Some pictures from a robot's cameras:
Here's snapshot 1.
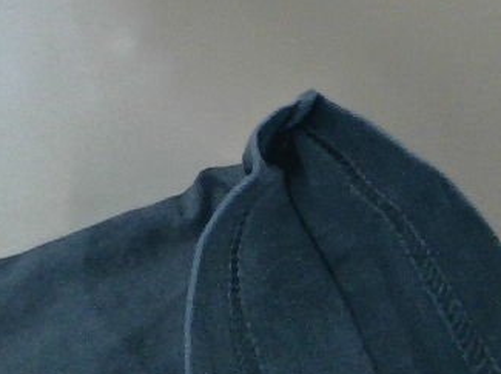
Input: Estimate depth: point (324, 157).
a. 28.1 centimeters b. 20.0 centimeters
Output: b
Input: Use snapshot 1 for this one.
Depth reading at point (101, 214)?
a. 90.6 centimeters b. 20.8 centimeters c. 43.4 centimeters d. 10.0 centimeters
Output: b
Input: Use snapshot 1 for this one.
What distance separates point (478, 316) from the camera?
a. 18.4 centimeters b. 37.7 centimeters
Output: a
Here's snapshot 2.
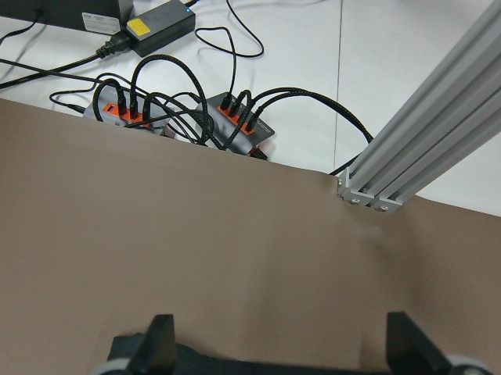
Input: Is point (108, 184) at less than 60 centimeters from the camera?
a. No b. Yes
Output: b
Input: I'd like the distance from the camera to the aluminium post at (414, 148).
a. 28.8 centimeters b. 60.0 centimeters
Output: a
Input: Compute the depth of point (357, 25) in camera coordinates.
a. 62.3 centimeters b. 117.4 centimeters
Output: a
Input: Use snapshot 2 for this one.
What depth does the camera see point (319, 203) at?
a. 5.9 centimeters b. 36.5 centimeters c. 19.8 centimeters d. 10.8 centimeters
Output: b
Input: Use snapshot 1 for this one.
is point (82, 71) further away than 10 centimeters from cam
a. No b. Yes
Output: b
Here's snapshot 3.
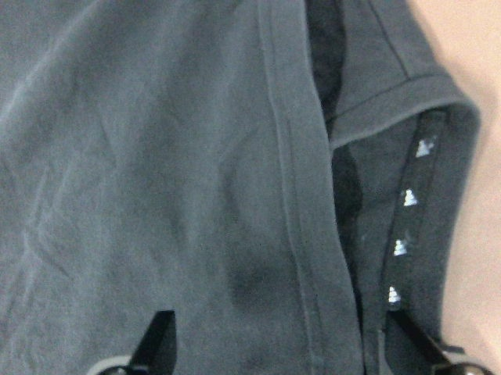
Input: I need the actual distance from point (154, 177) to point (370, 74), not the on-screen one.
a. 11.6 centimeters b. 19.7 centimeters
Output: a
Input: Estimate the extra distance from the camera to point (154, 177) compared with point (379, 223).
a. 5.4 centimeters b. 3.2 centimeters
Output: b
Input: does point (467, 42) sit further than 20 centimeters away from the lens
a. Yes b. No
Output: b
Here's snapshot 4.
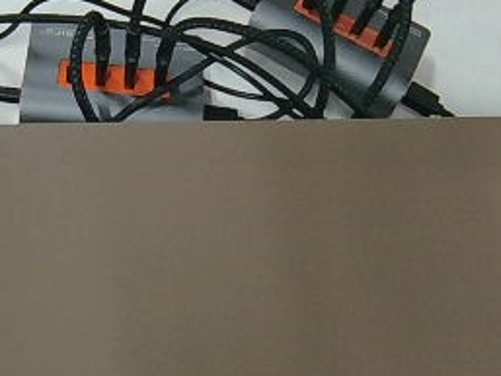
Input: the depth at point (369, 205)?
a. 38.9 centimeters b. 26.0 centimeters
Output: a
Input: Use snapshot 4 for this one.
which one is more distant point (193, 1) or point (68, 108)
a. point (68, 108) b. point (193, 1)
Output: b
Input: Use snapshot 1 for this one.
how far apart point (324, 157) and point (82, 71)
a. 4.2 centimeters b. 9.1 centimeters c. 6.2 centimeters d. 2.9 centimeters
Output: b
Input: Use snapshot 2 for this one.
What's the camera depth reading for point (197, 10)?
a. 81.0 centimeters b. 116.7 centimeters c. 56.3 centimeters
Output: c
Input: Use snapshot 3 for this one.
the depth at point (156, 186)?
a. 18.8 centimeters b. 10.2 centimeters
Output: a
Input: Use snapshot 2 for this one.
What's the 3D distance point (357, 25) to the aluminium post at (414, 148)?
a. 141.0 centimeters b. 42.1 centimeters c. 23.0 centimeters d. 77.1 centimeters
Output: b
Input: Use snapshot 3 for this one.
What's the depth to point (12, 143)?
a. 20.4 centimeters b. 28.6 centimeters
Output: a
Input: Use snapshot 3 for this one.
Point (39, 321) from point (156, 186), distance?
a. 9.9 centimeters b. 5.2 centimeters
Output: a
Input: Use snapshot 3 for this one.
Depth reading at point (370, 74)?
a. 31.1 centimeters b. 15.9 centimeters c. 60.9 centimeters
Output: b
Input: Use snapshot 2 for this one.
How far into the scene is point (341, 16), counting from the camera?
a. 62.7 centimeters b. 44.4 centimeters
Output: a
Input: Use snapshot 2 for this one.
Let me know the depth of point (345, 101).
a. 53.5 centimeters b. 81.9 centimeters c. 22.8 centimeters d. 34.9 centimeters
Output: a
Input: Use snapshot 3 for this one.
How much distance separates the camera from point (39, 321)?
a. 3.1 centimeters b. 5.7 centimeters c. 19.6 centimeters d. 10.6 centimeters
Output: c
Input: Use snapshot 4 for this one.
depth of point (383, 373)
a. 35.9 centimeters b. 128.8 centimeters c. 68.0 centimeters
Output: a
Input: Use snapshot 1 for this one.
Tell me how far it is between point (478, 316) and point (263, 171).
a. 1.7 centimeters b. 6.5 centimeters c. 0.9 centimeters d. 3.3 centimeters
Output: b
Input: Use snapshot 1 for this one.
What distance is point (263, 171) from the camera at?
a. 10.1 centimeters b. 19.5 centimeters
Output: b
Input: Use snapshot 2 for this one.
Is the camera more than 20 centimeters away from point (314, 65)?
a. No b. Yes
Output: b
